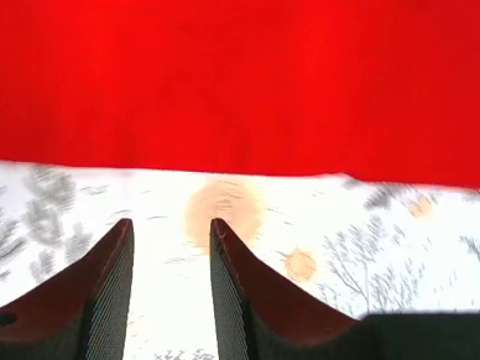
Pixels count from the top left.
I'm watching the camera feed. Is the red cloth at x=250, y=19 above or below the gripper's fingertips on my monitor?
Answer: above
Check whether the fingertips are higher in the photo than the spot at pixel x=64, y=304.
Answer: yep
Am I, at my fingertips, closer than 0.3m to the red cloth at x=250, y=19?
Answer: yep
